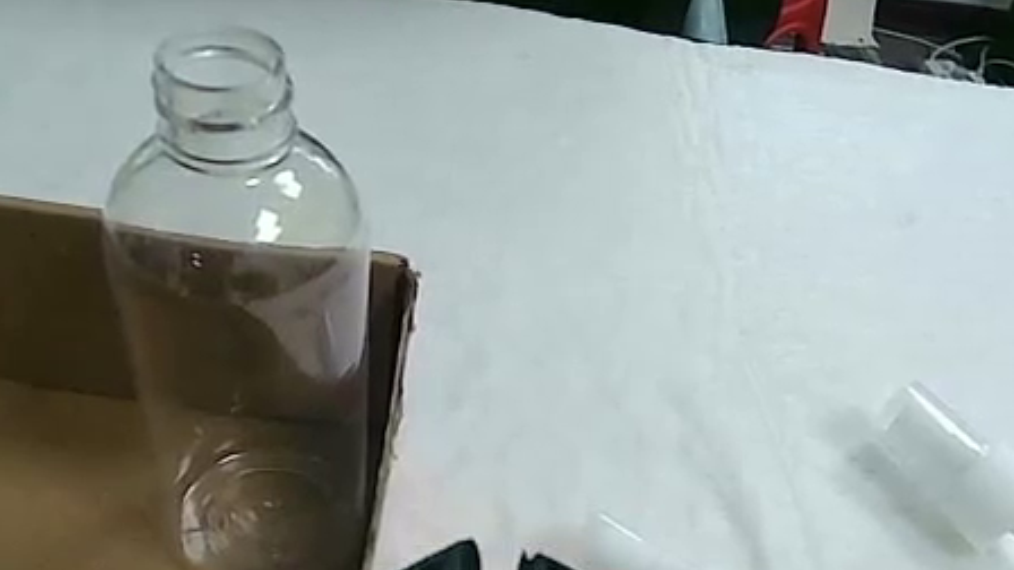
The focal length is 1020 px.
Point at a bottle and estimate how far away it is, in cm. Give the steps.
Pixel: (236, 249)
Opposite edges: (127, 340), (366, 292)
Apparent size = sqrt((366 - 127)^2 + (340 - 292)^2) = 244 px
Physical size ≈ 3.9 cm
Depth = focal length * physical size / apparent size = 1020 * 3.9 / 244 = 16.3 cm
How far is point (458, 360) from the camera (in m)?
0.27
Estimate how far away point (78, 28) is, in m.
0.35
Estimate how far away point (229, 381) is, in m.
0.17
